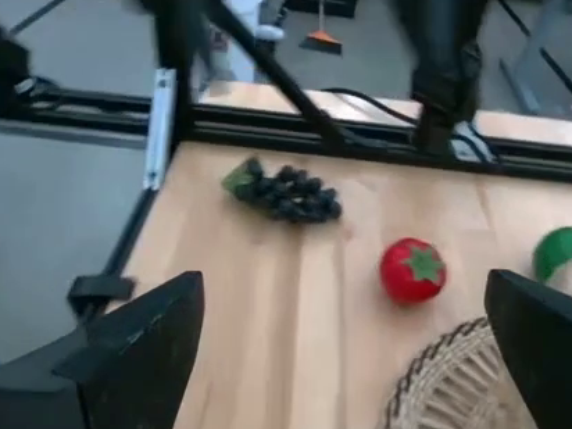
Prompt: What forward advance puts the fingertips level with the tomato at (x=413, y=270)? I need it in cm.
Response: 28 cm

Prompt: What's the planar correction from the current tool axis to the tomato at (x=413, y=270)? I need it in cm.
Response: right: 9 cm; down: 15 cm

